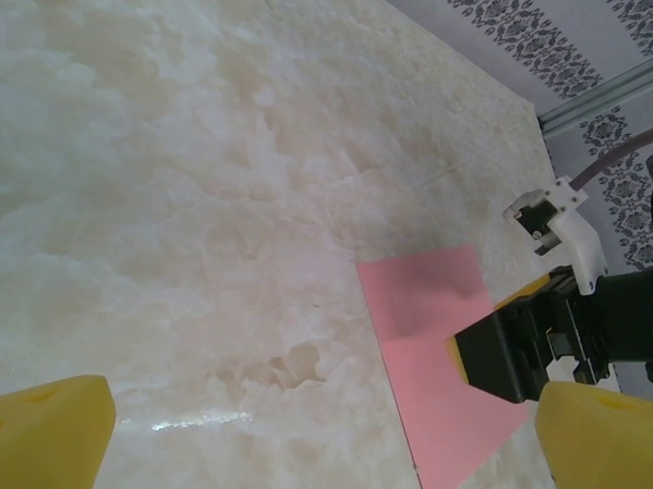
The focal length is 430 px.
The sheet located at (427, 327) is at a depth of 38 cm.
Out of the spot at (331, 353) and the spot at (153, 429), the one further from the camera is the spot at (331, 353).
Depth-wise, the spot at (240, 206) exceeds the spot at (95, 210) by 6 cm.
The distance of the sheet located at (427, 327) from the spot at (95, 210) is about 28 cm.
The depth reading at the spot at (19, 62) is 22 cm.
